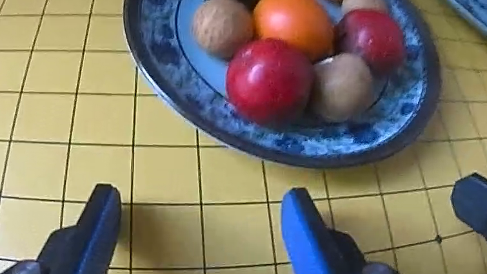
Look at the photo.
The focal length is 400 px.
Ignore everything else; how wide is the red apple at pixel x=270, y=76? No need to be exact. Approximately 3 cm
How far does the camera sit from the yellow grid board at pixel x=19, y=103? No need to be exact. Approximately 15 cm
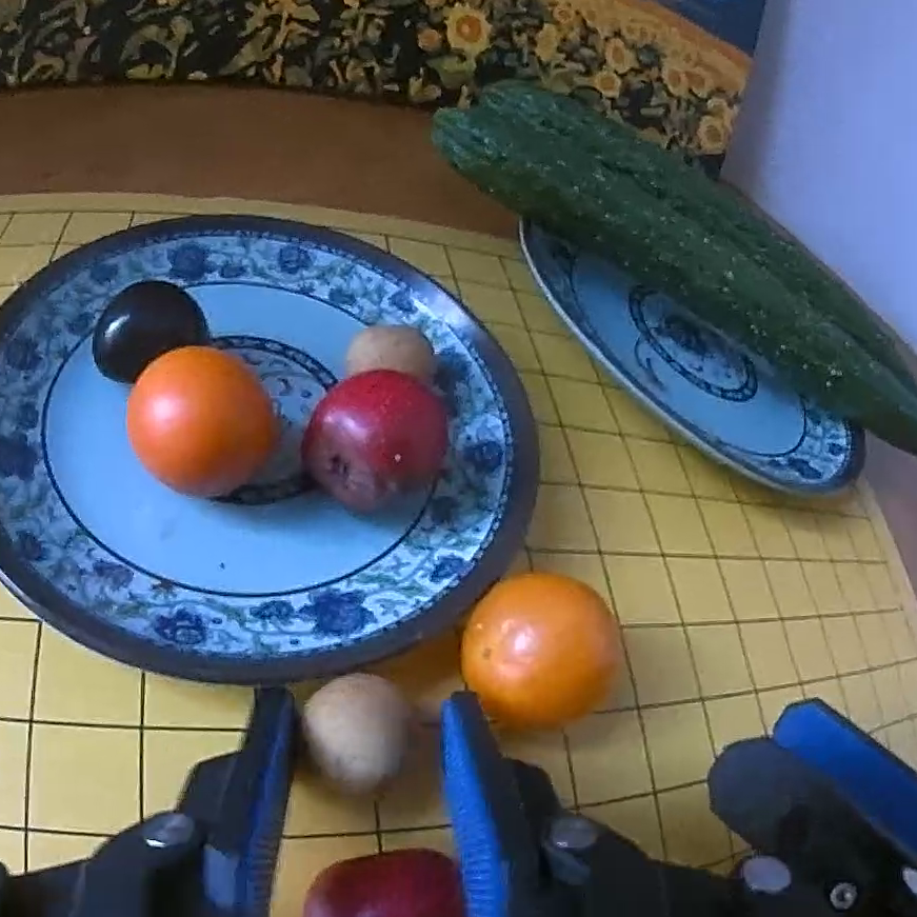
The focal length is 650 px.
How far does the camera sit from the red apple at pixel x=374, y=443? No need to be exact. Approximately 13 cm
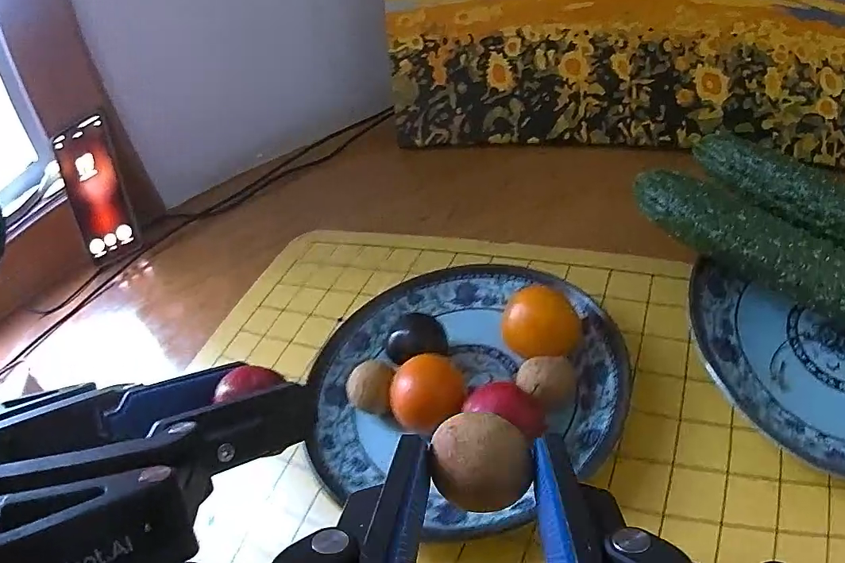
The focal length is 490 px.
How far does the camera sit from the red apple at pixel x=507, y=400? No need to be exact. Approximately 18 cm
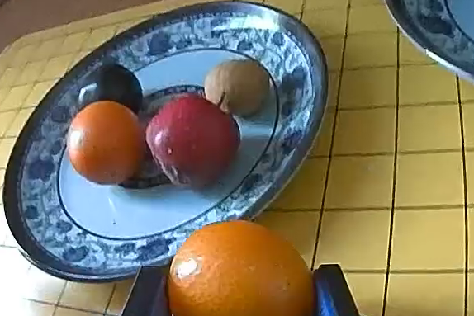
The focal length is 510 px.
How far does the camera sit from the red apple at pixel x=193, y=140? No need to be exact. Approximately 16 cm
